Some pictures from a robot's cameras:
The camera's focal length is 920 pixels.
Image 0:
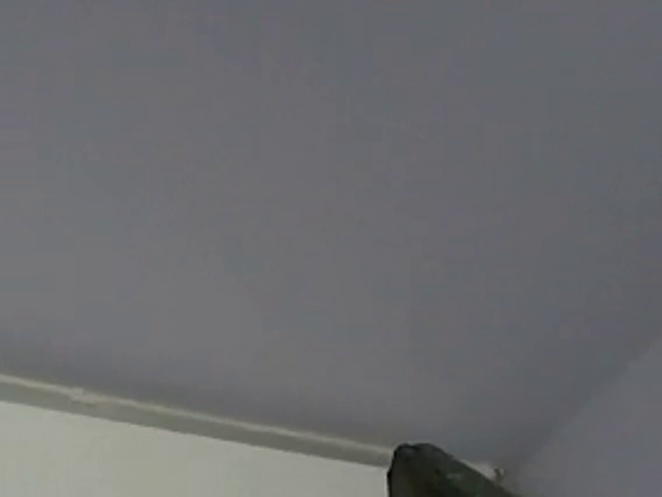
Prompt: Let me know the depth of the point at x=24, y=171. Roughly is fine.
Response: 62 centimetres

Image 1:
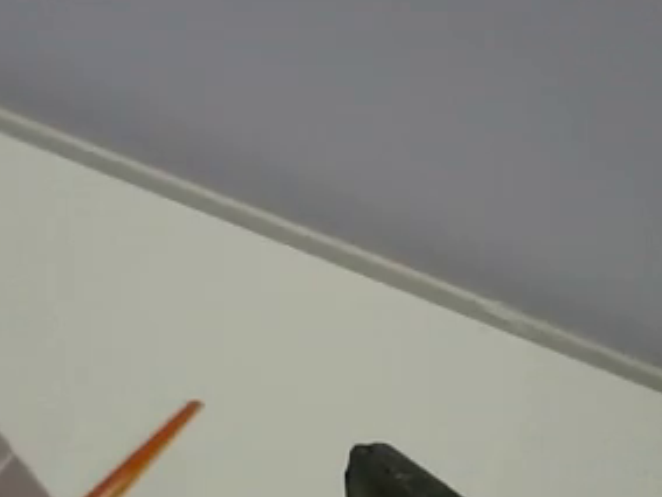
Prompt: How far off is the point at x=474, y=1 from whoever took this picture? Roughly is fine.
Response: 60 centimetres

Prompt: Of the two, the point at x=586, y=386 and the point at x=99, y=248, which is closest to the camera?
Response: the point at x=99, y=248

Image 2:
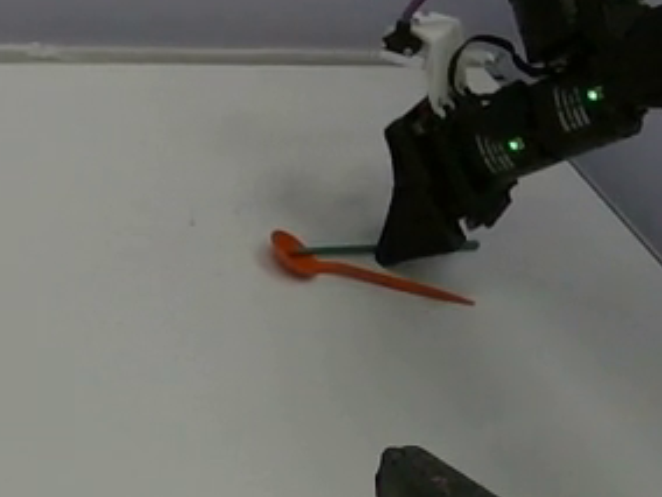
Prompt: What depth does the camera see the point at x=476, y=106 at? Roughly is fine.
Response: 63 centimetres

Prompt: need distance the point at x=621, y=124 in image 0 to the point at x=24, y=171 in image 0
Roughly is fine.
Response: 48 centimetres

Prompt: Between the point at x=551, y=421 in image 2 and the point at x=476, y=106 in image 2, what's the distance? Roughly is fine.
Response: 23 centimetres

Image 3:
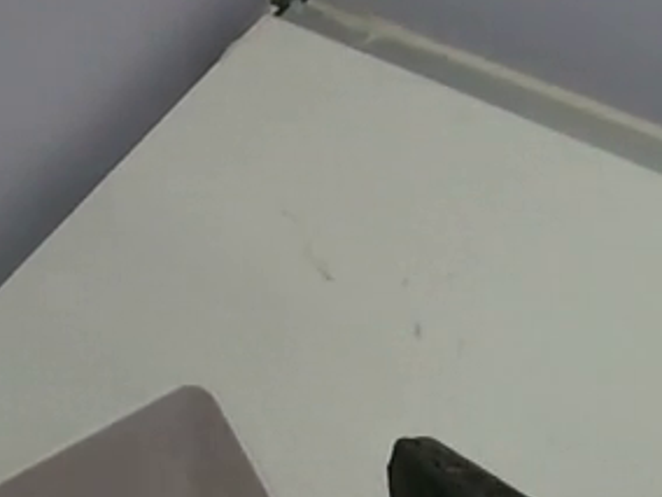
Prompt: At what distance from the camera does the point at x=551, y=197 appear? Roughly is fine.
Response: 46 centimetres

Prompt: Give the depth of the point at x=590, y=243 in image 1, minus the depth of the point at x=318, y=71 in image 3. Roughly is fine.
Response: 22 centimetres

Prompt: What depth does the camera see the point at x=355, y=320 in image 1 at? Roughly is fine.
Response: 66 centimetres

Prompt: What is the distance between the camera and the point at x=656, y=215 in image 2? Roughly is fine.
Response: 98 centimetres

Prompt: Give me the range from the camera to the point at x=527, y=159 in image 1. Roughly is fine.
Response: 68 centimetres

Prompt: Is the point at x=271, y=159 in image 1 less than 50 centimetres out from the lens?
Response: no

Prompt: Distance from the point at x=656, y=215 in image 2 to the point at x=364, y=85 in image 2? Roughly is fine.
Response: 32 centimetres

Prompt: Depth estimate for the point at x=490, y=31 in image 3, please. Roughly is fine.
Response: 52 centimetres

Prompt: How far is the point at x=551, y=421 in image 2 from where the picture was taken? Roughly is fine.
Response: 67 centimetres

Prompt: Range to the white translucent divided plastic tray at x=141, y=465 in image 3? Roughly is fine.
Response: 26 centimetres

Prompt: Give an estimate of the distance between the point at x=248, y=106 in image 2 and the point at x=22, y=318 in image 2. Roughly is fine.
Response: 33 centimetres

